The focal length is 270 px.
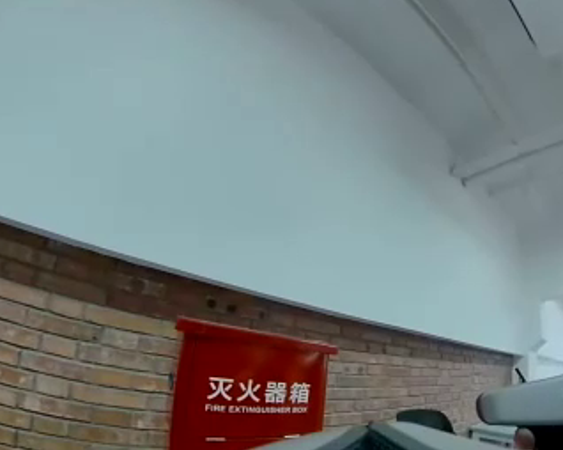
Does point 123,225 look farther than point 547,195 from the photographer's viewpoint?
No

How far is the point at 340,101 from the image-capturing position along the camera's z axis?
4.687 feet

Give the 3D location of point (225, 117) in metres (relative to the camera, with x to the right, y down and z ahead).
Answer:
(-0.217, -0.400, 1.047)

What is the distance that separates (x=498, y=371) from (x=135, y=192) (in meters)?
3.100

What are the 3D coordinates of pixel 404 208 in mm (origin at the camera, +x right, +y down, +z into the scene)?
(688, -119, 1434)

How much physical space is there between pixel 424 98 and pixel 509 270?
6.652ft

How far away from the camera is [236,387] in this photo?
1.556 feet

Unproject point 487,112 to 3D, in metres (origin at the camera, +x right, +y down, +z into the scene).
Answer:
(1.564, -1.025, 1.743)

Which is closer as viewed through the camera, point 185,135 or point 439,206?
point 185,135

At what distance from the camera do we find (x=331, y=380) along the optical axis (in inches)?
39.91

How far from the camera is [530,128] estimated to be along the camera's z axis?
5.912ft

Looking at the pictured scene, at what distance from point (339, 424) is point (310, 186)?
1.051 meters

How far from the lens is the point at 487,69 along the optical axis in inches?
63.09

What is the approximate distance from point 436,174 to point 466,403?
6.008ft

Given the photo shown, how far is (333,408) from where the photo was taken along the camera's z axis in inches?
38.02

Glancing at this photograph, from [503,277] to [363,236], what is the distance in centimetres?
204.5

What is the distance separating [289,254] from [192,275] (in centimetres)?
34.5

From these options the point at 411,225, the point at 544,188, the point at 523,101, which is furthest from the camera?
the point at 544,188

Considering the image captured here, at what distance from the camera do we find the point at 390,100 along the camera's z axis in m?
1.730

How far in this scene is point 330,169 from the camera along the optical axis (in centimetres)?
123.0

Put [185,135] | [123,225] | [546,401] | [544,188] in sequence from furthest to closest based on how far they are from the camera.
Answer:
[544,188] → [185,135] → [123,225] → [546,401]

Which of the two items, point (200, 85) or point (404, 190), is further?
point (404, 190)

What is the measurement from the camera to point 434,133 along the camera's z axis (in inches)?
76.96
